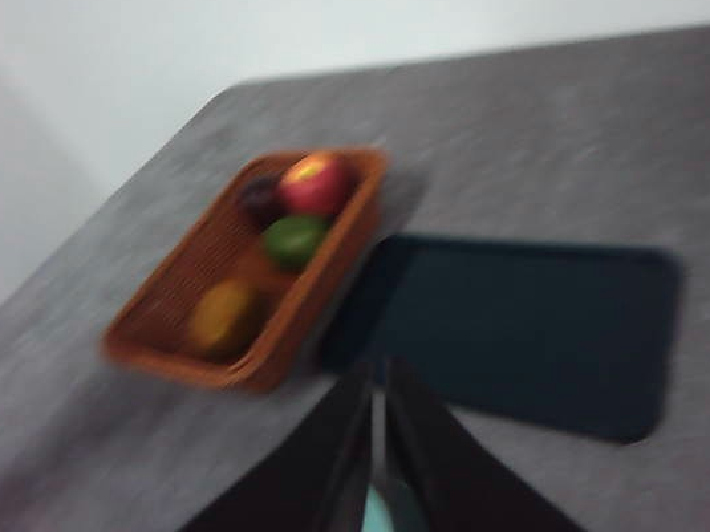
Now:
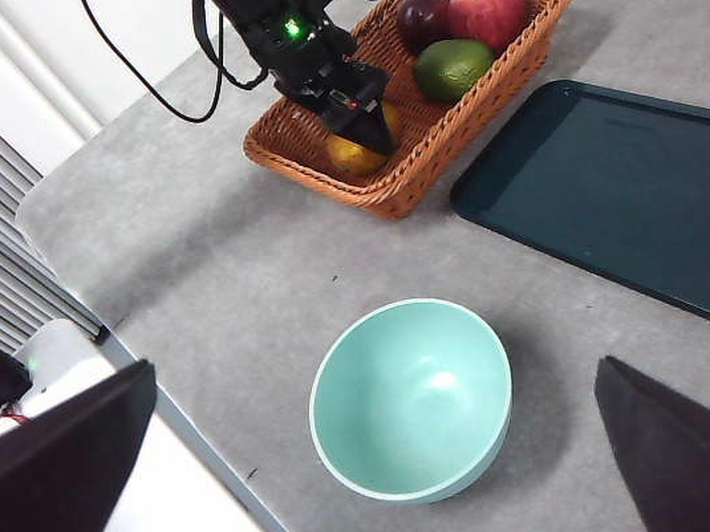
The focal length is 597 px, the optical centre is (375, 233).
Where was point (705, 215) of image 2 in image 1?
[533, 332]
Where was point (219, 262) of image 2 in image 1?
[91, 471]
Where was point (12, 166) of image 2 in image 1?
out of view
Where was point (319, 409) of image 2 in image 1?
out of view
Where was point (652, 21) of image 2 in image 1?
[458, 175]
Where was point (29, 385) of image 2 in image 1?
out of view
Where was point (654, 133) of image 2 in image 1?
[479, 268]
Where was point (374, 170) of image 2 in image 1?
[237, 348]
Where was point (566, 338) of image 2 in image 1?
hidden
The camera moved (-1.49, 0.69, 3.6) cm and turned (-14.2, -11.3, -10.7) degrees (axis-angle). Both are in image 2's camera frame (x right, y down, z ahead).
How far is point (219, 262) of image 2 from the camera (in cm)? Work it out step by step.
Match in image 1: (91, 471)
Lens distortion: small
Corrected for the turn = (91, 471) rotated by (14.2, 11.3, 10.7) degrees = (214, 263)
Parallax in x = 214 - 219 = -5 px, too small to triangulate
Estimated depth ≈ 54.9 cm
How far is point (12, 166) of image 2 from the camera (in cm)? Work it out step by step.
Match in image 1: out of view, so can't triangulate
Estimated depth ≈ 135.6 cm
